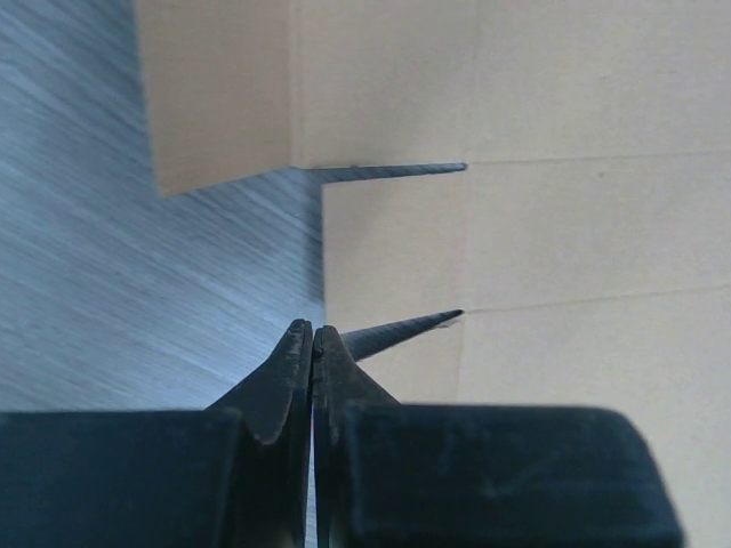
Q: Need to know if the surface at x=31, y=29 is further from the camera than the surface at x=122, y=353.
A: No
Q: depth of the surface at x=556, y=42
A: The camera is 18.0 cm from the surface at x=556, y=42.
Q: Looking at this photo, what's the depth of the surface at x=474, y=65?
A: The depth is 17.4 cm.
